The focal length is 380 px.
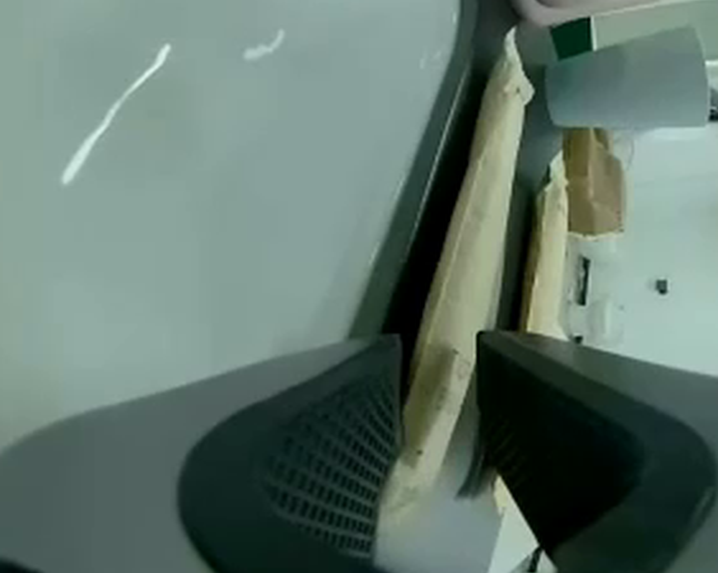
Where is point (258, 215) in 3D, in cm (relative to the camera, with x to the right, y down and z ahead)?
(-2.7, -1.8, 10.1)

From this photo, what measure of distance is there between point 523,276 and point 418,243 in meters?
0.11

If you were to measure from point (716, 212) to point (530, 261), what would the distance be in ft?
18.38

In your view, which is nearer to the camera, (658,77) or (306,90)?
(306,90)

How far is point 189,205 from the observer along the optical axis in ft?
0.29

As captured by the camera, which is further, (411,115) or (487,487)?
(487,487)

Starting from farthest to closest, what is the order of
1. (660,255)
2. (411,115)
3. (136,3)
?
(660,255) > (411,115) > (136,3)

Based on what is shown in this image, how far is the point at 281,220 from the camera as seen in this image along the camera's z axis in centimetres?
10.7

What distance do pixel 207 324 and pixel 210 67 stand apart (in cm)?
6.2

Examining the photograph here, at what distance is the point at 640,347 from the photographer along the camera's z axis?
392.2 cm

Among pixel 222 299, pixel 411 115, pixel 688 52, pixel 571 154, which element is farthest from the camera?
pixel 571 154

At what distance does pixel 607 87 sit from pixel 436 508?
0.31 metres

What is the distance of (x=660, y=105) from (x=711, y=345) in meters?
4.93

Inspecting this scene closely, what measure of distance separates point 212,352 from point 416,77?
0.12 m

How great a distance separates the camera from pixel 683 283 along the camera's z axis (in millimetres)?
3759

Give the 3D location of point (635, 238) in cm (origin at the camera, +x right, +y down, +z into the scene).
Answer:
(352.5, -42.0, 424.2)

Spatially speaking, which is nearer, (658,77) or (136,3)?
(136,3)

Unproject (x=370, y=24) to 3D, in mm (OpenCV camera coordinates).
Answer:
(1, -93, 118)

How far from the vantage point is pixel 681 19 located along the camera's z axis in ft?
6.41

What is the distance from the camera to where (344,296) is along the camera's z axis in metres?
0.13

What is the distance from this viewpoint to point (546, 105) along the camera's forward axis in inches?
10.50

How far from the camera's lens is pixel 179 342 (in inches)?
3.86

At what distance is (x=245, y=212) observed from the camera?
0.323 ft
